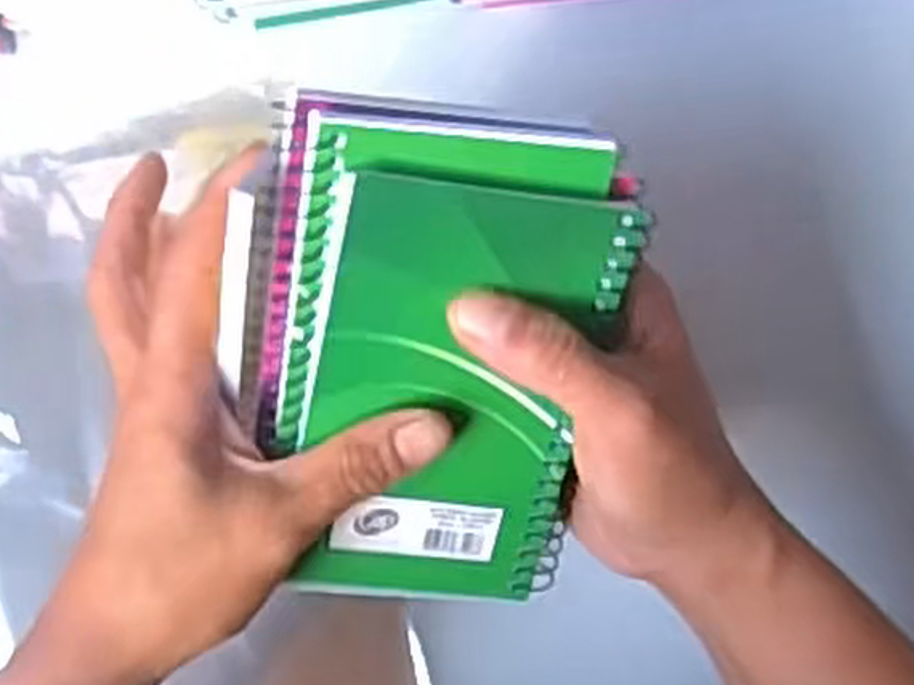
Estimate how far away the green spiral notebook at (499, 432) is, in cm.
35.1
